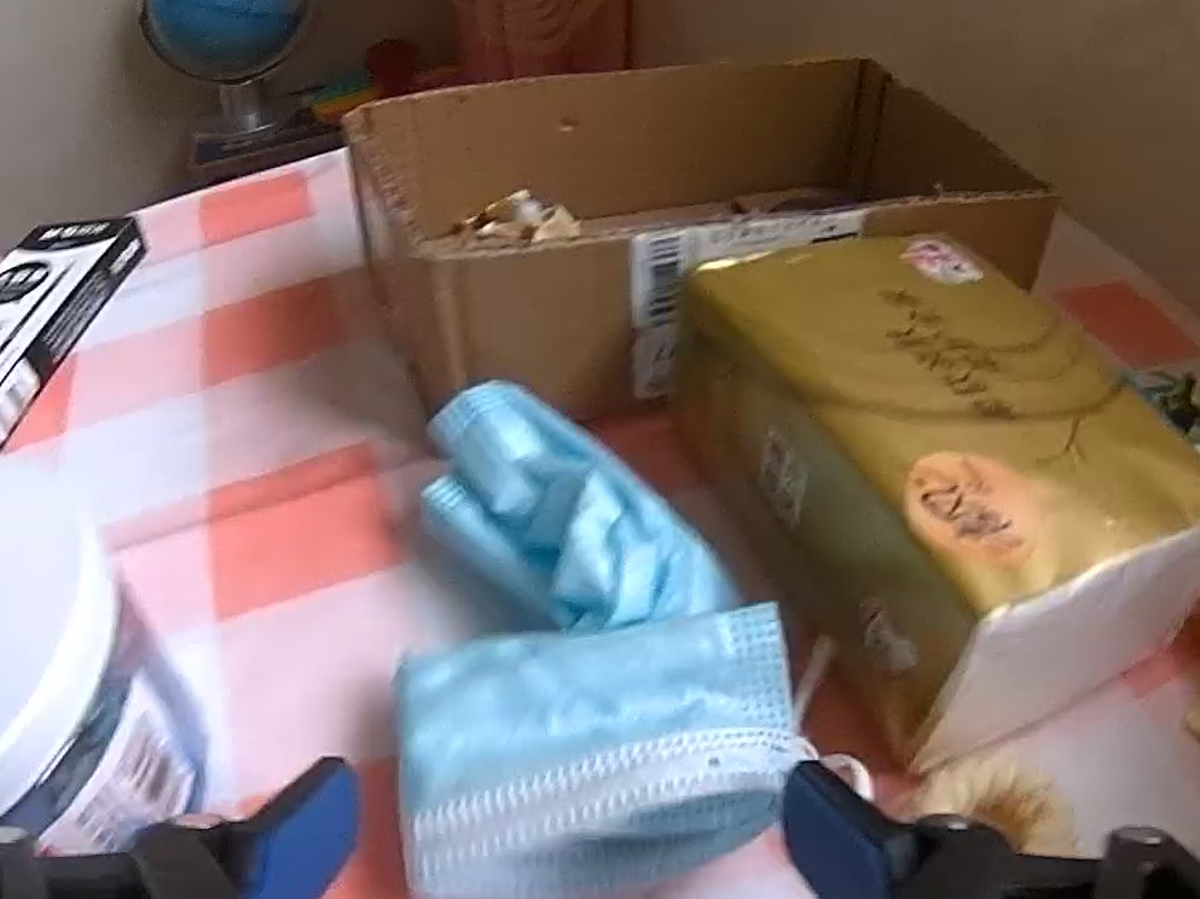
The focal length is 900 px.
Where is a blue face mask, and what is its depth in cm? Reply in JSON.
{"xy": [563, 766], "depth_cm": 16.6}
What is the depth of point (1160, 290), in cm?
33.9
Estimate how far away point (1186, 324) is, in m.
0.32
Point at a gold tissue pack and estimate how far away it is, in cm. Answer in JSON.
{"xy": [939, 467], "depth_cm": 17.5}
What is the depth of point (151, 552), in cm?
25.0
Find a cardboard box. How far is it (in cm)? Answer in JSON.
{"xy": [671, 145], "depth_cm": 34.6}
